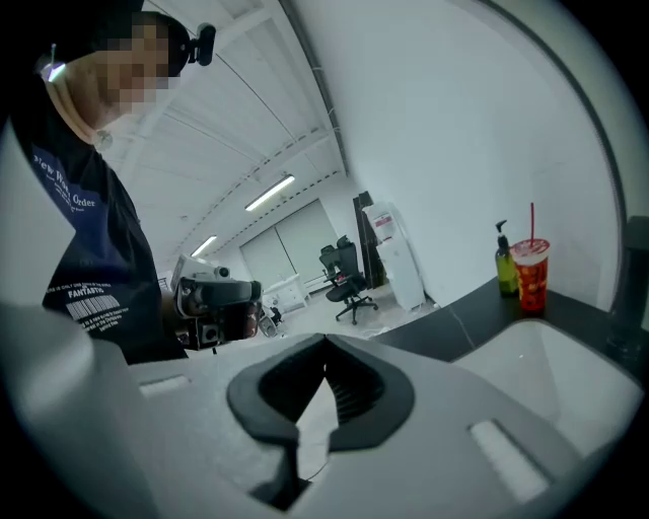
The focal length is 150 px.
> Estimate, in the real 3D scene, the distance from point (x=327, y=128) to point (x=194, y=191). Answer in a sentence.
The segment joining point (x=327, y=128) and point (x=194, y=191) has a length of 2.35 meters.
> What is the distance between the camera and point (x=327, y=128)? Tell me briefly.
Measured from the camera, point (x=327, y=128) is 1.87 meters away.
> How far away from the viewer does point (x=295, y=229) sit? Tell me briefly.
The image puts point (x=295, y=229) at a depth of 4.36 meters.
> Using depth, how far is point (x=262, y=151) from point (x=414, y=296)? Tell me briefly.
As the crow flies, point (x=262, y=151) to point (x=414, y=296) is 2.96 meters.
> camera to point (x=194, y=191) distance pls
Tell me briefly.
Point (x=194, y=191) is at a depth of 1.97 meters.
